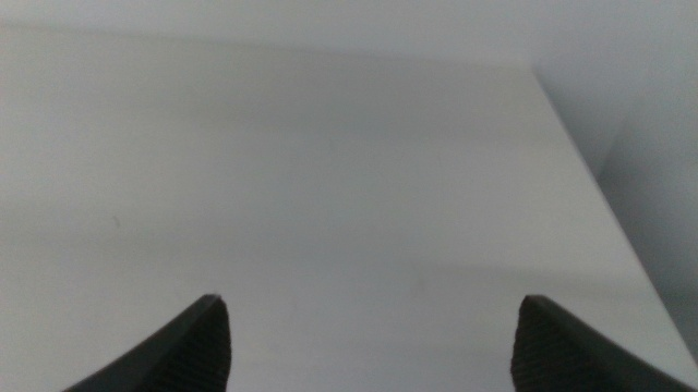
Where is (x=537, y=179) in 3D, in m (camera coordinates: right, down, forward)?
(0.160, -0.014, 0.421)

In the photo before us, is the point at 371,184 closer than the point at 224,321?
No

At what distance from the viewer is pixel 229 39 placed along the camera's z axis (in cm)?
62.0

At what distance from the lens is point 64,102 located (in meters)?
0.47

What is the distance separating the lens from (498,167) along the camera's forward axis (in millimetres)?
434

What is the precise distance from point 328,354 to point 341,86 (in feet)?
1.06

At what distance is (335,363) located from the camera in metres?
0.28

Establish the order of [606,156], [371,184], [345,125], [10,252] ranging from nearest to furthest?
[10,252]
[371,184]
[345,125]
[606,156]

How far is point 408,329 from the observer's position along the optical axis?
301mm

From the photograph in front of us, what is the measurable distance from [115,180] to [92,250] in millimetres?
74

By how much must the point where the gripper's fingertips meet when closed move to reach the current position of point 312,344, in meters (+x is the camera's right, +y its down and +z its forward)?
(-0.028, 0.055, 0.167)

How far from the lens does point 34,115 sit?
0.45 metres

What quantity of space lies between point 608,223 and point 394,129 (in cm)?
19.9

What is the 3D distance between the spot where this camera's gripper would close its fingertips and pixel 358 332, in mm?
185

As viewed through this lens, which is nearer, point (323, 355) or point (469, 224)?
point (323, 355)

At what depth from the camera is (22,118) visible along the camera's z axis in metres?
0.44

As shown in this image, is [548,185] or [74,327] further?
[548,185]

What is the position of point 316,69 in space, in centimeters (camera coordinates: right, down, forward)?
(-3.7, -14.3, 56.1)

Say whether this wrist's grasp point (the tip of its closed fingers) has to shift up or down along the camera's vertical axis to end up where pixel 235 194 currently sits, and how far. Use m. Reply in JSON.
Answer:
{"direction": "up", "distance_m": 0.032}

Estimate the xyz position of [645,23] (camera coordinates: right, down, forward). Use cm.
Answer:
(36.0, -20.9, 60.3)

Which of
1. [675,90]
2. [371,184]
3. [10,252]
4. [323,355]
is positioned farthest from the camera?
[675,90]

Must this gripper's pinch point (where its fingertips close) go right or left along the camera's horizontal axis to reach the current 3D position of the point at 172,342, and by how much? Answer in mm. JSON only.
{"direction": "left", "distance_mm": 39}

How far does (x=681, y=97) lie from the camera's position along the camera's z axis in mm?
566

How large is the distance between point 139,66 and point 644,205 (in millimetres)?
623

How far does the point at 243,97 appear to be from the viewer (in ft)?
1.64

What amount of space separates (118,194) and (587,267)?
13.60 inches

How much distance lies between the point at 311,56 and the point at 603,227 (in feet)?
1.20
